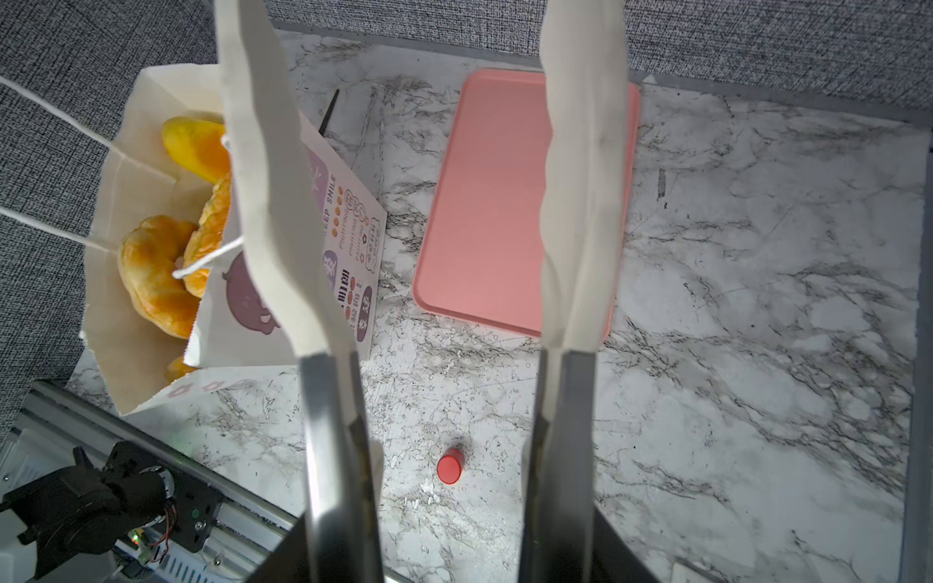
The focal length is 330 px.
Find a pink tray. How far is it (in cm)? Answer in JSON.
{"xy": [477, 274], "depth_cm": 46.5}
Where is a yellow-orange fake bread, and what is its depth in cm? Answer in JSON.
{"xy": [150, 249], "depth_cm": 24.5}
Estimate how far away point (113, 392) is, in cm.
21.6
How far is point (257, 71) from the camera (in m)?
0.070
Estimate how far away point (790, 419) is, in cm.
37.1
